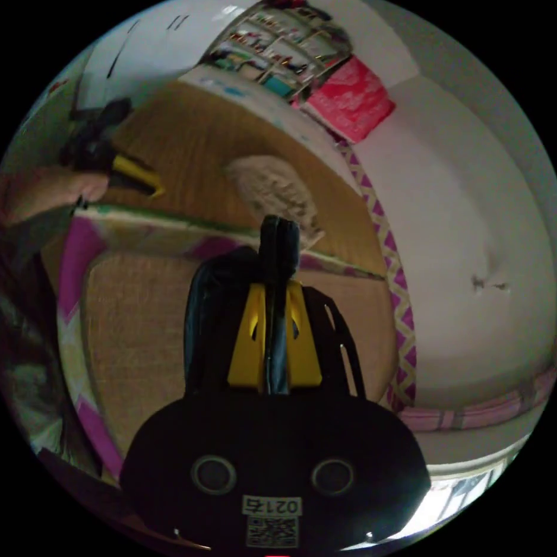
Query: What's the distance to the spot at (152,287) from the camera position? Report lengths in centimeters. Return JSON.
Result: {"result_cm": 31.8}
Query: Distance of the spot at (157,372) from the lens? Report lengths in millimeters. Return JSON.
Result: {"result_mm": 276}
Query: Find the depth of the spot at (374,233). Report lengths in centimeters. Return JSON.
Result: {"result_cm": 167.7}
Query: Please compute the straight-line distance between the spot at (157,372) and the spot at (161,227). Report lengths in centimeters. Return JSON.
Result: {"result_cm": 34.1}
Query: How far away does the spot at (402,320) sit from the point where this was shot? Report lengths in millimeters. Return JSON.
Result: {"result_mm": 1501}
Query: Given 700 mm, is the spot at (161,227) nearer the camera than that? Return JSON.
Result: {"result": true}
